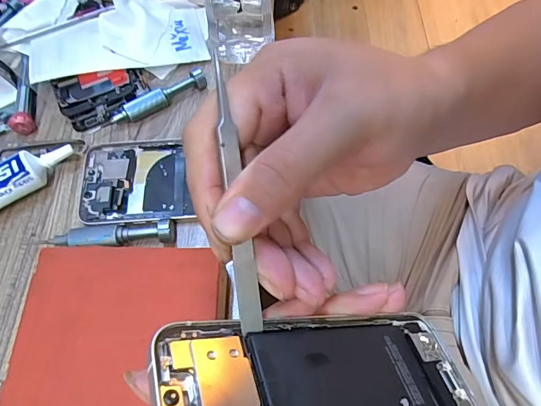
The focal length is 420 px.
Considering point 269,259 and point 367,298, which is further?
point 367,298

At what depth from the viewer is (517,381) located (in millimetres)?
299

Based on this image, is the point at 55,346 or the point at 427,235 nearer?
the point at 55,346

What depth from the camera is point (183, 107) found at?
0.367 metres

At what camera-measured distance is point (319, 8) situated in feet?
5.240

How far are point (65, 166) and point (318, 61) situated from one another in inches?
9.85

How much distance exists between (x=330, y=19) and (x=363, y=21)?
0.124 m

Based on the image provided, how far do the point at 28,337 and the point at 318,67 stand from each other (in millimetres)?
216

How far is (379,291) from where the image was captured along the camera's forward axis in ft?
0.653

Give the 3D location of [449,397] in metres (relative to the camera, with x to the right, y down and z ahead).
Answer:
(0.082, 0.089, 0.190)

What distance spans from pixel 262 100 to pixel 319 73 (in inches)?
1.04

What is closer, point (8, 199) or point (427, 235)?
point (8, 199)

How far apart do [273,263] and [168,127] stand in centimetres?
22.5

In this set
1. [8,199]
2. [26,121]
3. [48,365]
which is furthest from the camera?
[26,121]

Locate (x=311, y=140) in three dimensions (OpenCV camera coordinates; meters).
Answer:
(0.015, -0.024, 0.159)

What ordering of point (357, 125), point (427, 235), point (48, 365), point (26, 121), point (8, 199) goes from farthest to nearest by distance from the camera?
point (427, 235)
point (26, 121)
point (8, 199)
point (48, 365)
point (357, 125)

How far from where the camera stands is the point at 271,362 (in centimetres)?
15.9

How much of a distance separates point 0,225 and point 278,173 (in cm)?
26.4

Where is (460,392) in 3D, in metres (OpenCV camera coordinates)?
(0.090, 0.090, 0.195)

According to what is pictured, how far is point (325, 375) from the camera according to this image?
166 mm

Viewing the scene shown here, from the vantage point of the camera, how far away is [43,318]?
0.801 ft

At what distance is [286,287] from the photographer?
0.168m

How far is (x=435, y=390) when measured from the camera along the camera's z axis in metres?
0.189
